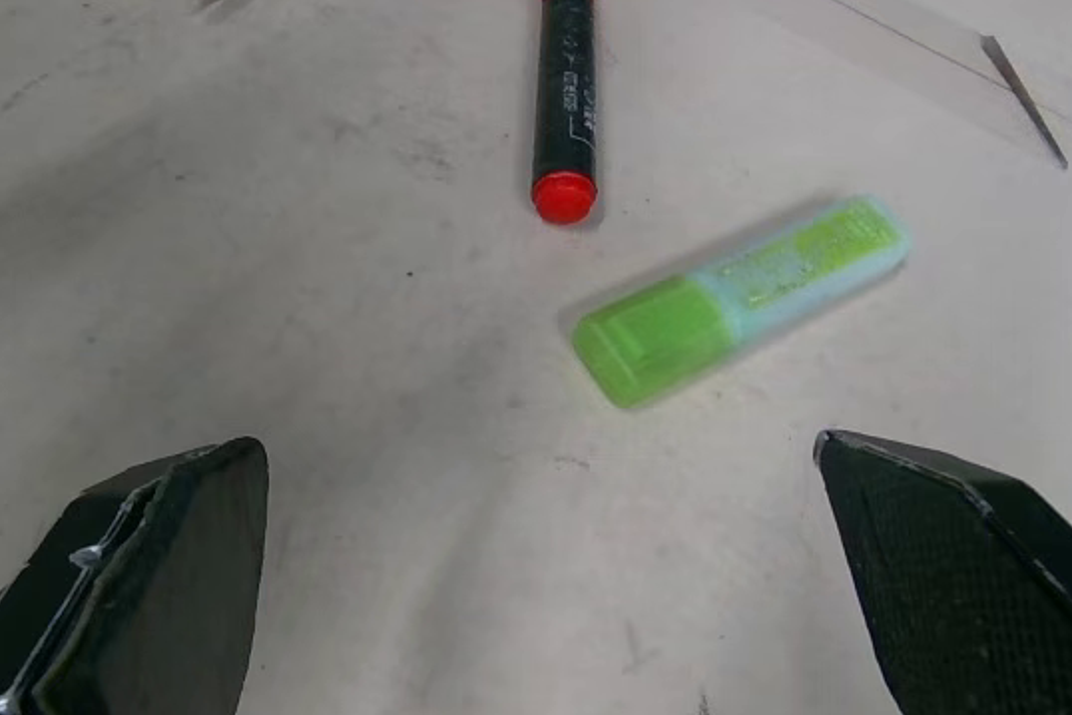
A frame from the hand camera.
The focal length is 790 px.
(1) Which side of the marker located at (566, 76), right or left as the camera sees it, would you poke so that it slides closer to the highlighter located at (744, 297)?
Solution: left
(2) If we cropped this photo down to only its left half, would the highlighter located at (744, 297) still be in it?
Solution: no
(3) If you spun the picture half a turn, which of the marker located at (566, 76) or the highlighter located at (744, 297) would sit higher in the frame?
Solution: the highlighter
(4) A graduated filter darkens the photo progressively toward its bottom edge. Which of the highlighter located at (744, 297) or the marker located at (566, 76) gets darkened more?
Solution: the highlighter
